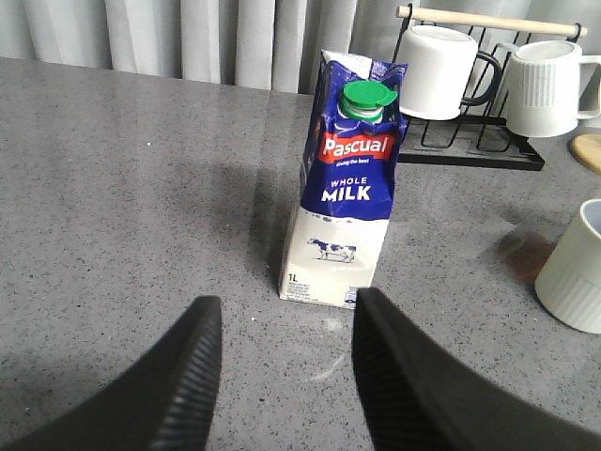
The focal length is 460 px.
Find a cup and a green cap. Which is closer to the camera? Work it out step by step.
Cup: pixel (439, 54), depth ≈ 52.0 cm
Green cap: pixel (363, 99), depth ≈ 29.9 cm
Compare the depths: 29.9 < 52.0
Closer to the camera: green cap
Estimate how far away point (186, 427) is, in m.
0.081
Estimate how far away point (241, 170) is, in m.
0.555
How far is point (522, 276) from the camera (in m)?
0.471
